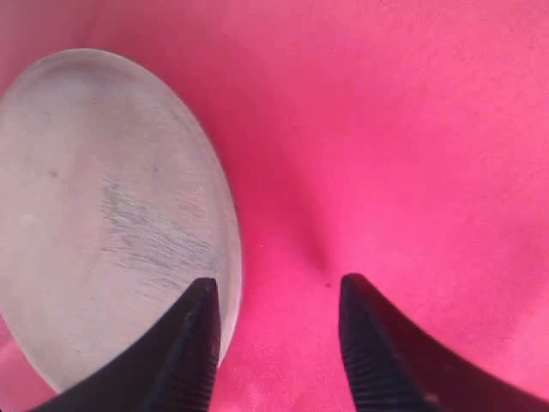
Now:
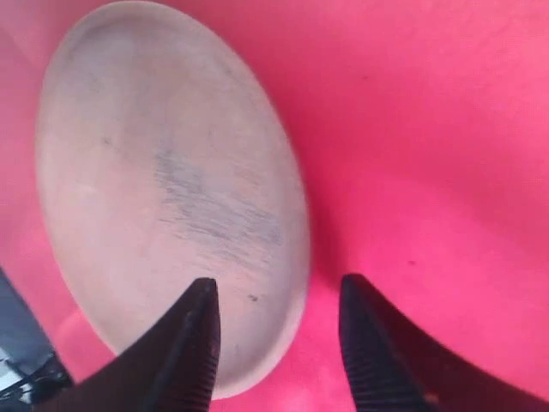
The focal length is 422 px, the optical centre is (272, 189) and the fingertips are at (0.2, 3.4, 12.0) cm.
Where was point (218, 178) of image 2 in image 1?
[161, 210]
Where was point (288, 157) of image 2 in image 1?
[226, 194]
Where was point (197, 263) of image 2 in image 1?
[137, 290]
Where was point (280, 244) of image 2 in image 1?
[217, 271]
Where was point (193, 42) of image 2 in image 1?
[146, 90]
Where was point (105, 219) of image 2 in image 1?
[48, 248]
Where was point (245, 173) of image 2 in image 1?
[187, 207]
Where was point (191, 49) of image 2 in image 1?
[143, 95]
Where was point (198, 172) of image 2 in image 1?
[143, 205]
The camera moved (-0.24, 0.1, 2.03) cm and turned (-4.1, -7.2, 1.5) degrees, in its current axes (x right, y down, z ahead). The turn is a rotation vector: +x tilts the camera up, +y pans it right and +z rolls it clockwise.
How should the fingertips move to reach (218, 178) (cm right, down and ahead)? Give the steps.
Match in image 1: (161, 210)
Lens distortion: small
Without the rotation = (161, 210) rotated by (4.1, 7.2, -1.5) degrees = (216, 182)
Parallax in y = 182 − 178 = 4 px, too small to triangulate
Depth by eye ≈ 15.0 cm
Right of the camera = (x − centre x) × depth / focal length = (218 − 272) × 15.0 / 422 = -1.9 cm
Down from the camera = (y − centre y) × depth / focal length = (178 − 189) × 15.0 / 422 = -0.4 cm
Offset = (right, down, depth) − fingertips = (-1.9, -0.4, 15.0) − (0.2, 3.4, 12.0) = (-2.1, -3.8, 3.0) cm
Would closing now pinch that exact spot? no
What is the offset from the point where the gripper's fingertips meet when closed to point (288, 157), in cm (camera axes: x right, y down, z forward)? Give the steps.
Match in image 1: (226, 194)
Lens distortion: small
Without the rotation = (226, 194) rotated by (4.1, 7.2, -1.5) degrees = (279, 164)
Parallax in x = 279 − 288 = -9 px, too small to triangulate
Depth by eye ≈ 12.8 cm
Right of the camera = (x − centre x) × depth / focal length = (288 − 272) × 12.8 / 422 = 0.5 cm
Down from the camera = (y − centre y) × depth / focal length = (157 − 189) × 12.8 / 422 = -1.0 cm
Offset = (right, down, depth) − fingertips = (0.5, -1.0, 12.8) − (0.2, 3.4, 12.0) = (0.3, -4.4, 0.8) cm
Would closing now pinch that exact spot? no
